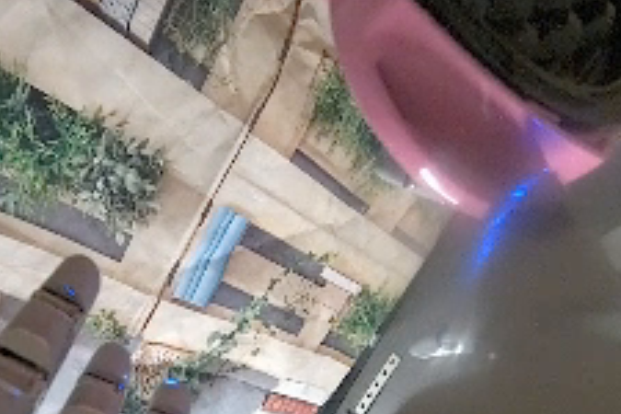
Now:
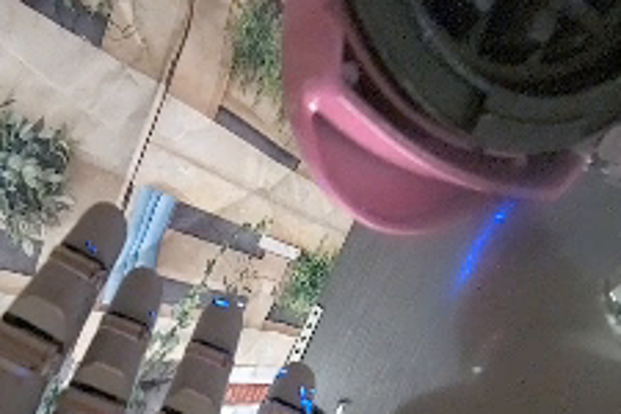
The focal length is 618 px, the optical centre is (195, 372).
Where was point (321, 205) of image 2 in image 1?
[386, 250]
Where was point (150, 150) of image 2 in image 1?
[230, 177]
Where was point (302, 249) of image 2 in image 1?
[363, 286]
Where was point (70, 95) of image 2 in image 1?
[171, 124]
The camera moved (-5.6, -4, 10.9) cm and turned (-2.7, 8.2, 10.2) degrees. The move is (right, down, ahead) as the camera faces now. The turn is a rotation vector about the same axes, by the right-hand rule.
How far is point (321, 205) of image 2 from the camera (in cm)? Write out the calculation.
In image 1: (386, 250)
Lens distortion: small, but non-square pixels can throw off triangulation
Depth ≈ 83.9 cm
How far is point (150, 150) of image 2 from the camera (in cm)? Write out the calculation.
In image 1: (230, 177)
Lens distortion: small, but non-square pixels can throw off triangulation
Depth ≈ 58.1 cm
